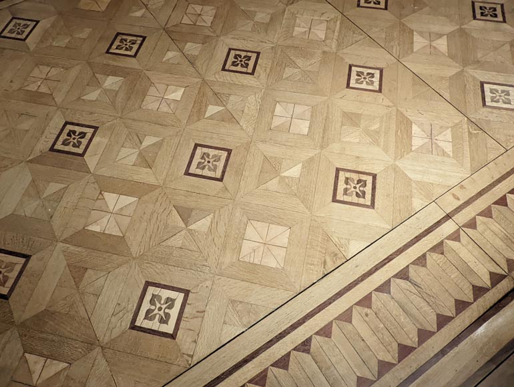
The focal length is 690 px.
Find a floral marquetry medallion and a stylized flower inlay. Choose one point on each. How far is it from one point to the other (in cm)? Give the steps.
Floral marquetry medallion: pixel (159, 309), depth ≈ 175.7 cm
Stylized flower inlay: pixel (159, 309), depth ≈ 175.8 cm
Offset in the image plane ≈ 0.2 cm
Depth offset = 175.8 − 175.7 = 0.1 cm
Straight-line distance = √(offset in the image plane² + depth offset²) = √(0.2² + 0.1²) = 0.2 cm
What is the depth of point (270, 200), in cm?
192.4
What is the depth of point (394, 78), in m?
2.17
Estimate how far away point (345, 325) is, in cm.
172.0
